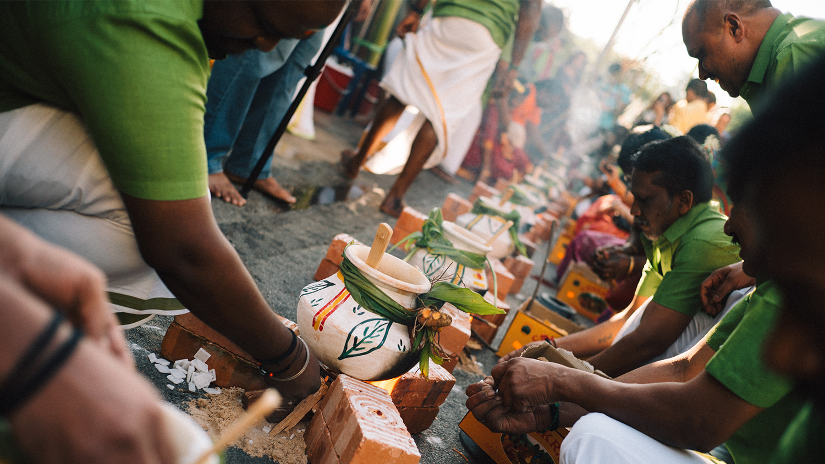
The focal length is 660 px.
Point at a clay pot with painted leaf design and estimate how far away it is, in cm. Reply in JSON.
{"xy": [361, 325], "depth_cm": 103.9}
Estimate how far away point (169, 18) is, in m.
0.77
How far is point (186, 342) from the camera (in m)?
1.10
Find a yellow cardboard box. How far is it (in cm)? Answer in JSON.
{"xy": [534, 327], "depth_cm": 174.6}
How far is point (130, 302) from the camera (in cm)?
100.9
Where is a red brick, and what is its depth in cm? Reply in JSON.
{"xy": [217, 347], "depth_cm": 109.3}
